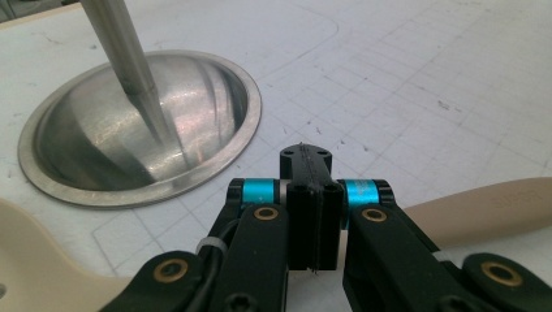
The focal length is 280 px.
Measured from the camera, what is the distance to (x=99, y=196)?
140 millimetres

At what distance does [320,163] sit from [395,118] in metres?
0.12

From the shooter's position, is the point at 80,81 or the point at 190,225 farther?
the point at 80,81

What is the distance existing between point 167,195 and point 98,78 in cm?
11.7

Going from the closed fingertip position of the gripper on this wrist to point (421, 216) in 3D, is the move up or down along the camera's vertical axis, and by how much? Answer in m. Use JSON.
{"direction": "down", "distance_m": 0.019}

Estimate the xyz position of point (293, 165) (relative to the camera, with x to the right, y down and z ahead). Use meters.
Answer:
(0.005, 0.003, 0.082)

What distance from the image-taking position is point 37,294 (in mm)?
109

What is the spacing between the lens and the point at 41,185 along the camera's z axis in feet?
0.48

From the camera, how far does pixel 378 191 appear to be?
7.5cm

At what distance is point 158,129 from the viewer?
16.8cm

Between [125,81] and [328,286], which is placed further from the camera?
[125,81]

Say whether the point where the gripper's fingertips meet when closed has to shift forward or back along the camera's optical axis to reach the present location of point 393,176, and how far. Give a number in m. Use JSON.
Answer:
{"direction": "forward", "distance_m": 0.042}

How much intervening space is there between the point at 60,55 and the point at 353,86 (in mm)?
242

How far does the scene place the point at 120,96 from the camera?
0.18 metres

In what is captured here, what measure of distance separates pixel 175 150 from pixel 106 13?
0.07m

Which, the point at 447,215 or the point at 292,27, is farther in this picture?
the point at 292,27

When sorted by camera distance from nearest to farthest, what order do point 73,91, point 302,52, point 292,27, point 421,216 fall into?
1. point 421,216
2. point 73,91
3. point 302,52
4. point 292,27

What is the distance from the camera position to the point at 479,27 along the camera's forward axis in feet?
0.90

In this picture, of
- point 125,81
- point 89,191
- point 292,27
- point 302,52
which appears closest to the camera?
point 89,191

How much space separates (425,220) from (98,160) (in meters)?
0.17

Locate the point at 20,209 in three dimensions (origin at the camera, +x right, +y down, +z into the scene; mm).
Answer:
(-116, 25, 127)

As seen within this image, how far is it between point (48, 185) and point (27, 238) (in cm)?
3.5

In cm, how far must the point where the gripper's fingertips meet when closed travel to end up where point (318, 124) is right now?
7.6

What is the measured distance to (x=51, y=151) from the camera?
15.7 centimetres

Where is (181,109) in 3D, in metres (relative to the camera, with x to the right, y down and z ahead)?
(-0.059, -0.029, 0.179)

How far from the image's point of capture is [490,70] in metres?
0.23

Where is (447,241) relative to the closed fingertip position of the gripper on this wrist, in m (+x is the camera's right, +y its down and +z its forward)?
(0.062, 0.030, 0.006)
